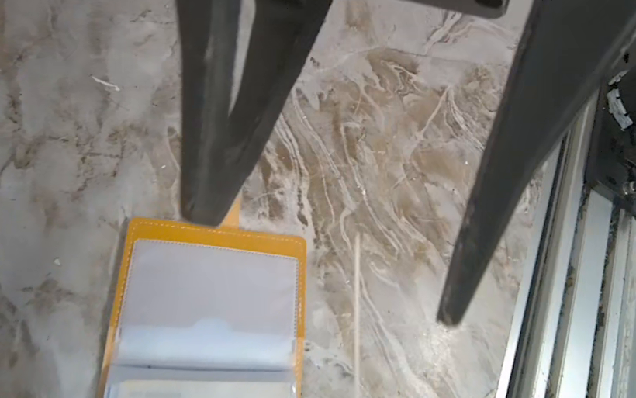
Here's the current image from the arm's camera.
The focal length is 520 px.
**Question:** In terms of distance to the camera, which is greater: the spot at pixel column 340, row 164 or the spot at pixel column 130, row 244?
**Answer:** spot at pixel column 340, row 164

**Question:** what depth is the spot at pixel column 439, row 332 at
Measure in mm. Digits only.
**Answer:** 340

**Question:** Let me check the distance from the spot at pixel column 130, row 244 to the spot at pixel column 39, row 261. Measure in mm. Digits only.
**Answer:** 46

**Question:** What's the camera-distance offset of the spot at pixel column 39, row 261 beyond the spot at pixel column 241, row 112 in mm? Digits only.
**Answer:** 157

